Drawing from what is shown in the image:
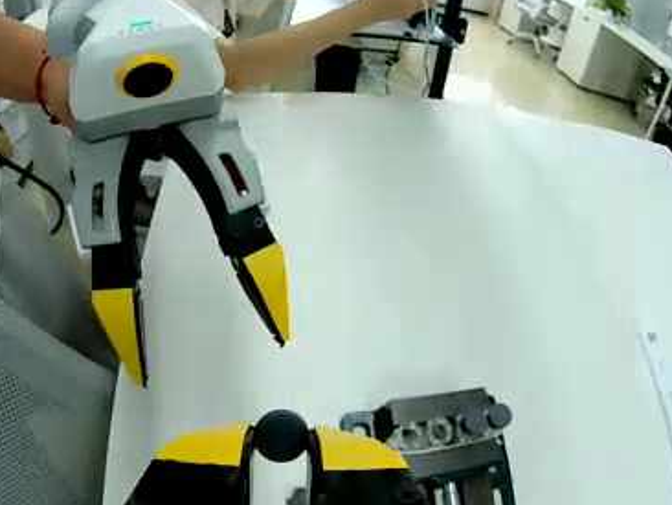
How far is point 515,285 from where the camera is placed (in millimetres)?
401

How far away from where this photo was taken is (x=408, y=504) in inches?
2.63

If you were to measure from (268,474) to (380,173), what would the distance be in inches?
14.52

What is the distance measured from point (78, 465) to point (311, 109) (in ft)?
1.81

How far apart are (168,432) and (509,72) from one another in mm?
3385

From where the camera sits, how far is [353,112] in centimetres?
57.9

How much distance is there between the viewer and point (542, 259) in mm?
431

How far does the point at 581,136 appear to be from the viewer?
2.193 ft

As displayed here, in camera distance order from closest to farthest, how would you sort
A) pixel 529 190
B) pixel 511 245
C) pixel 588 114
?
pixel 511 245 < pixel 529 190 < pixel 588 114

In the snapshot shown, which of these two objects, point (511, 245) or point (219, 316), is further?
point (511, 245)

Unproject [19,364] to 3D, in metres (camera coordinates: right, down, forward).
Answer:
(-0.222, 0.085, 0.204)

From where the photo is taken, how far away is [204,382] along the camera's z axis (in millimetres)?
293

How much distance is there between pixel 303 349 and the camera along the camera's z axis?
0.33 meters

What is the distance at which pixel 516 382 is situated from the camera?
32.8 centimetres

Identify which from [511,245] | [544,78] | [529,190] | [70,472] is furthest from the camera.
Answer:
[544,78]

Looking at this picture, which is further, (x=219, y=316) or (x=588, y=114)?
(x=588, y=114)

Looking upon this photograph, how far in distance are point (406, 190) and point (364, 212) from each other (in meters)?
0.07

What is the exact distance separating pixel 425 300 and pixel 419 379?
83 mm

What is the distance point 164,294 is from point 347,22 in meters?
0.45

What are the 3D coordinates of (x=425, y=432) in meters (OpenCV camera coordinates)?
(0.065, 0.122, 0.244)

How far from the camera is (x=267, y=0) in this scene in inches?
32.53

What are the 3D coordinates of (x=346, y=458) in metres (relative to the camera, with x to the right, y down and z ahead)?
(0.004, 0.052, 0.090)

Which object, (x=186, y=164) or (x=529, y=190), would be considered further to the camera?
(x=529, y=190)
